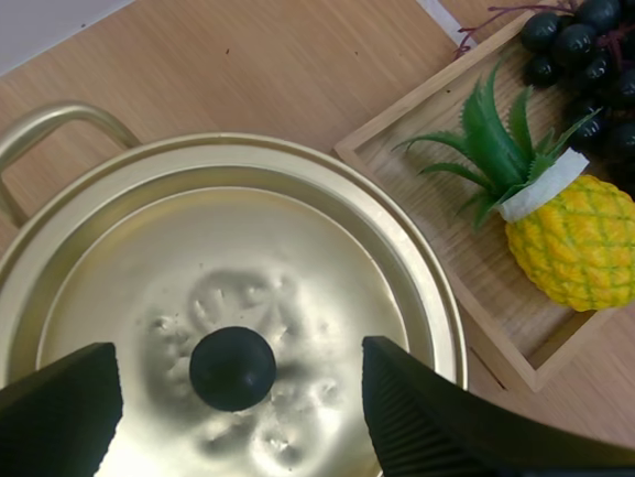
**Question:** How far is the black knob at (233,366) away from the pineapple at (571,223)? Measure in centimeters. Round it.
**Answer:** 16

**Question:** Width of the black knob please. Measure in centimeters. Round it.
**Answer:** 3

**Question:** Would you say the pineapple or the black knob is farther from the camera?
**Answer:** pineapple

